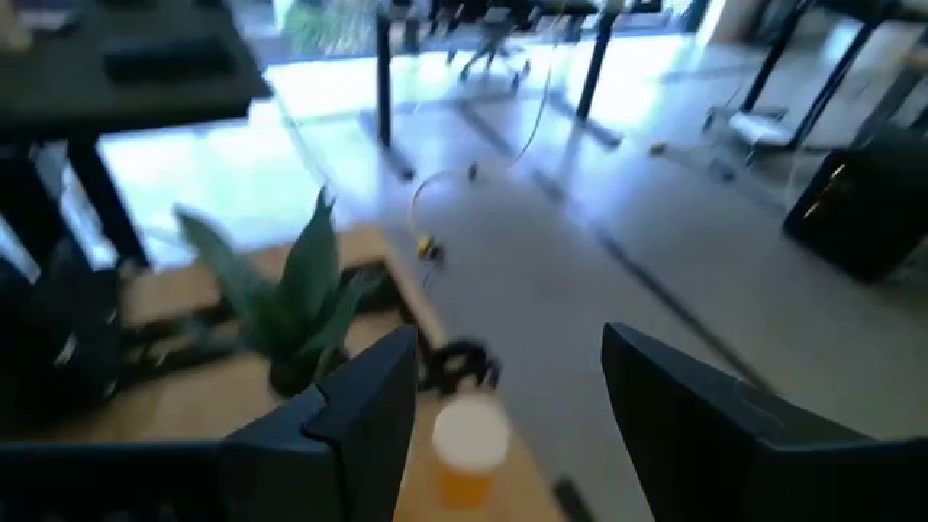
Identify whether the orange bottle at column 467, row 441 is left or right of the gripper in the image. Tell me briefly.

Left, no doubt.

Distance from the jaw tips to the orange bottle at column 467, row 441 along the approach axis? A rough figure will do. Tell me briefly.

Around 5 in to go.

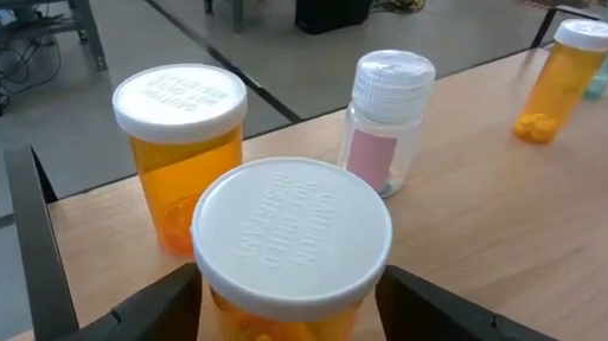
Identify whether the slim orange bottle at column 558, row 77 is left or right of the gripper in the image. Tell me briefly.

Right, no doubt.

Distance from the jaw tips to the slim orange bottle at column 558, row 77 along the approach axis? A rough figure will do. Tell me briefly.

Around 5 in to go.

